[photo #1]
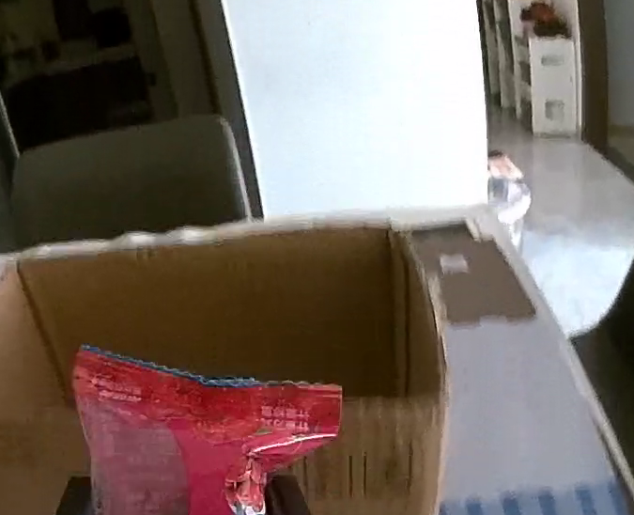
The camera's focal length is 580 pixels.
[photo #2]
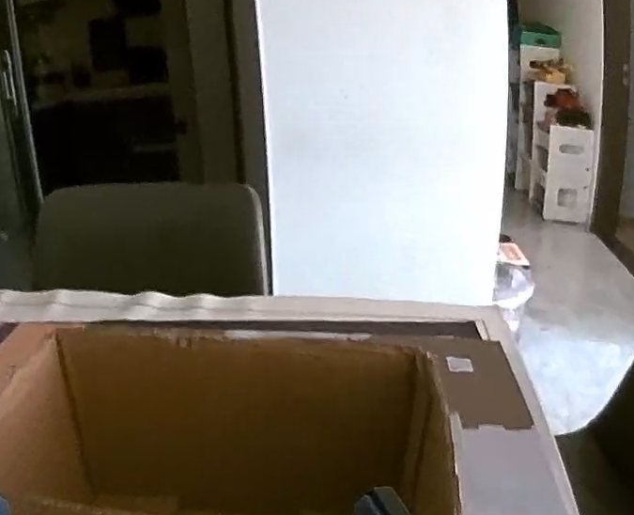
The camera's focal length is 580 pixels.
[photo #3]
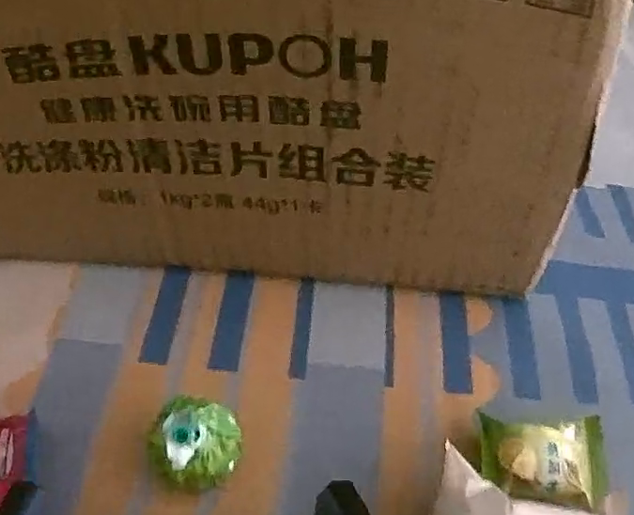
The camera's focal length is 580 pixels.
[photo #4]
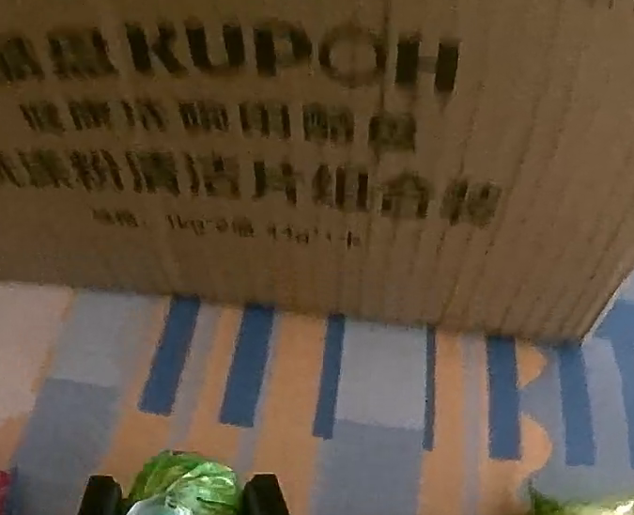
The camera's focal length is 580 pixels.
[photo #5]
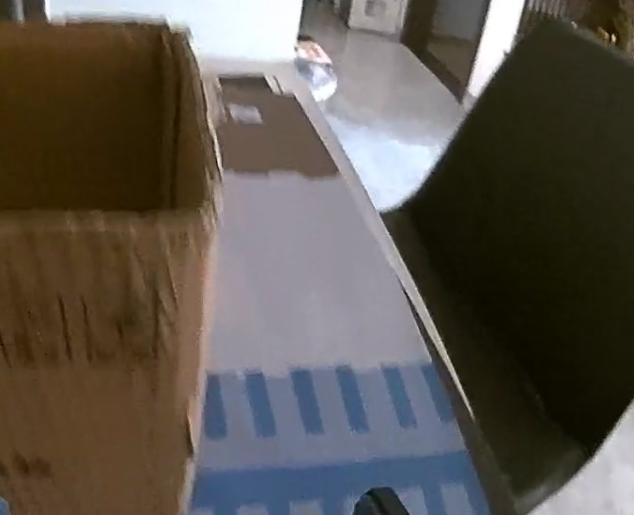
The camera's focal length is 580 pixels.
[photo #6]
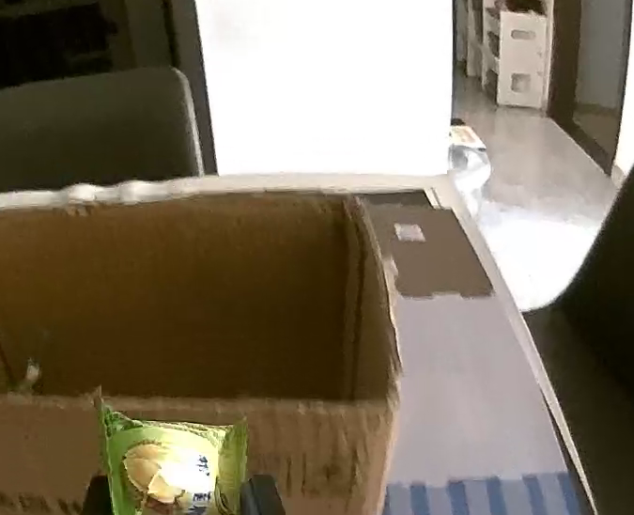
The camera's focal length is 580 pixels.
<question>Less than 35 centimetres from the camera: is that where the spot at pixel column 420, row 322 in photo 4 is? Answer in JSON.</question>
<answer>{"answer": true}</answer>
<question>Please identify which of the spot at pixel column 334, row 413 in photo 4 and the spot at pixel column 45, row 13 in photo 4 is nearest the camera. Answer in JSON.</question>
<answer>{"answer": "spot at pixel column 45, row 13 in photo 4"}</answer>
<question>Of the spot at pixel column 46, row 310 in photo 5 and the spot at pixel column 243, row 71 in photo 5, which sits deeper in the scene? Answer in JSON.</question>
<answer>{"answer": "spot at pixel column 243, row 71 in photo 5"}</answer>
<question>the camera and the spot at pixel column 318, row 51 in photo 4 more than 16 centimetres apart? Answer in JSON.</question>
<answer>{"answer": false}</answer>
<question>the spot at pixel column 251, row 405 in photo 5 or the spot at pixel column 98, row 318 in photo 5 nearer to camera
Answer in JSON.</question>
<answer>{"answer": "spot at pixel column 98, row 318 in photo 5"}</answer>
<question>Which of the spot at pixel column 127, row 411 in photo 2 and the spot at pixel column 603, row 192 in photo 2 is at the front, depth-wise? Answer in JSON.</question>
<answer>{"answer": "spot at pixel column 127, row 411 in photo 2"}</answer>
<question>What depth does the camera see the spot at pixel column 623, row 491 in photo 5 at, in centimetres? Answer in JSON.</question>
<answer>{"answer_cm": 119.7}</answer>
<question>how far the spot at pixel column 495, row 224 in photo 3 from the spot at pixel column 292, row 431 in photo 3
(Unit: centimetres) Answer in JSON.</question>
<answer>{"answer_cm": 8.8}</answer>
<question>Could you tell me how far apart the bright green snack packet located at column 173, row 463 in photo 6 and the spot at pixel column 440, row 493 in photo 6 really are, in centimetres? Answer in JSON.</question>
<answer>{"answer_cm": 25.7}</answer>
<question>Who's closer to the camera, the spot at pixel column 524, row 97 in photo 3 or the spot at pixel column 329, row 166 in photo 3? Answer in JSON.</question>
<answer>{"answer": "spot at pixel column 524, row 97 in photo 3"}</answer>
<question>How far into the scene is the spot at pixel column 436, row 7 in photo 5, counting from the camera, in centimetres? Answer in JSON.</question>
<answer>{"answer_cm": 334.2}</answer>
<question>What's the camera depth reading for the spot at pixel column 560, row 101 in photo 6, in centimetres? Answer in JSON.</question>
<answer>{"answer_cm": 331.1}</answer>
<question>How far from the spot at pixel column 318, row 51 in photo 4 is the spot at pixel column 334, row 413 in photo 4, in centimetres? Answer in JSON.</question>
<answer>{"answer_cm": 9.5}</answer>
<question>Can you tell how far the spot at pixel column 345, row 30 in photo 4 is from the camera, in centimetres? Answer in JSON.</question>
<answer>{"answer_cm": 10.2}</answer>
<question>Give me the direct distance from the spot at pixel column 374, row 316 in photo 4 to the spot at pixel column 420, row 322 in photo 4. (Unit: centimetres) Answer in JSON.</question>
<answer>{"answer_cm": 1.4}</answer>
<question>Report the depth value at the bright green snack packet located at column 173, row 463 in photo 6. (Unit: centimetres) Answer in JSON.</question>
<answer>{"answer_cm": 9.6}</answer>
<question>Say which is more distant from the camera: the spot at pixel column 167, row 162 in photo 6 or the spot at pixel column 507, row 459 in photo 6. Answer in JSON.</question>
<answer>{"answer": "spot at pixel column 167, row 162 in photo 6"}</answer>
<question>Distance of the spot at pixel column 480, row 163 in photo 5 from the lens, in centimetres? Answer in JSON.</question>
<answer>{"answer_cm": 71.0}</answer>
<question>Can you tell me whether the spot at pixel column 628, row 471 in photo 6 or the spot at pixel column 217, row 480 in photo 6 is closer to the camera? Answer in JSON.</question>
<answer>{"answer": "spot at pixel column 217, row 480 in photo 6"}</answer>
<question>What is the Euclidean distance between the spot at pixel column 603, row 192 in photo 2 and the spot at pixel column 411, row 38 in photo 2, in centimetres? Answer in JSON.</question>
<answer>{"answer_cm": 253.5}</answer>
